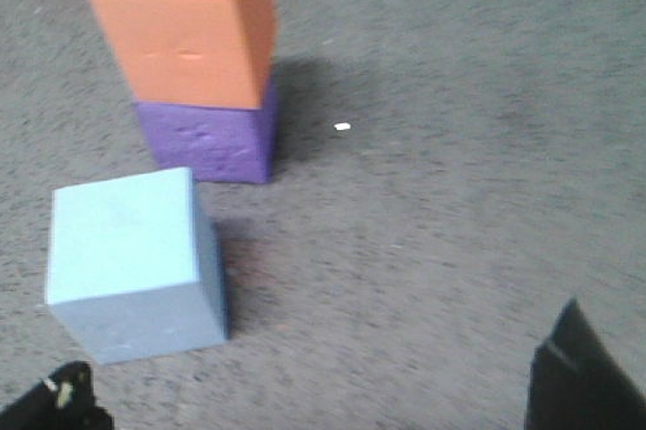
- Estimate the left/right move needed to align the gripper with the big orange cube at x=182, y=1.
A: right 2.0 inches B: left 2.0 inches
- B
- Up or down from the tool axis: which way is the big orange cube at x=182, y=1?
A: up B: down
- A
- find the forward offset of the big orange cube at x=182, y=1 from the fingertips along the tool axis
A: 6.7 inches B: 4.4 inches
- A
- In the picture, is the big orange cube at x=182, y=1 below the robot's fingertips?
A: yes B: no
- B
